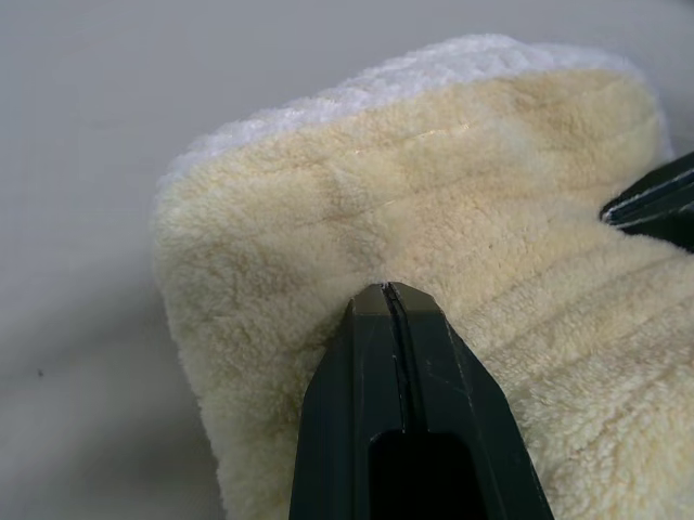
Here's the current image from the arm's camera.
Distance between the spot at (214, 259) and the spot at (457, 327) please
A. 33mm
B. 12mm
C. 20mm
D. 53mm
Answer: D. 53mm
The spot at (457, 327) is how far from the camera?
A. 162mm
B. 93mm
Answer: B. 93mm
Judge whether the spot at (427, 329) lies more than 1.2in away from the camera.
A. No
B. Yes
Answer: B. Yes
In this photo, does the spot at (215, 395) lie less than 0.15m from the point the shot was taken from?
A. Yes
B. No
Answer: A. Yes
